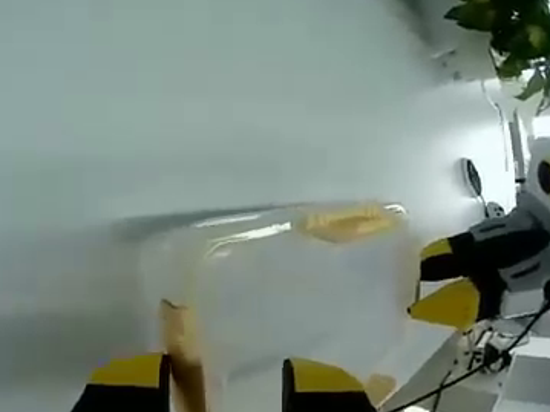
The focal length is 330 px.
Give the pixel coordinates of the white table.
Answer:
(49, 58)

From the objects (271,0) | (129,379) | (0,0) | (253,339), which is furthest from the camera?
(271,0)

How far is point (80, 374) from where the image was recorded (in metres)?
0.130

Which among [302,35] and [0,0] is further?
[302,35]

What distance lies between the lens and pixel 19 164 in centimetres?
11.7

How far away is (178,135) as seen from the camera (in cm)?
17.4

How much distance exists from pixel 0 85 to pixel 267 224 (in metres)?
0.179

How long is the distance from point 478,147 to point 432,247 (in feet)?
1.689

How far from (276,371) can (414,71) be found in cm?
40.5

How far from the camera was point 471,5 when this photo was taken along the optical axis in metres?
0.363

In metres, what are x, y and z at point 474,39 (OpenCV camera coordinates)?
(0.346, -0.274, 0.416)

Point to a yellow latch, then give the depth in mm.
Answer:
(184,368), 99 mm

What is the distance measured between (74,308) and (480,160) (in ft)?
2.434

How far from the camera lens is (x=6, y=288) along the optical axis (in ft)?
0.361

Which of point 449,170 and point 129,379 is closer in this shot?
point 129,379

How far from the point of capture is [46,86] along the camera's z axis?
0.411ft

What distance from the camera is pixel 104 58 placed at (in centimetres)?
14.6

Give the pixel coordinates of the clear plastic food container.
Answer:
(287,288)

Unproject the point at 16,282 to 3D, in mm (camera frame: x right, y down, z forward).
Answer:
(-120, 37, 113)

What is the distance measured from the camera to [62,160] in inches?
5.19
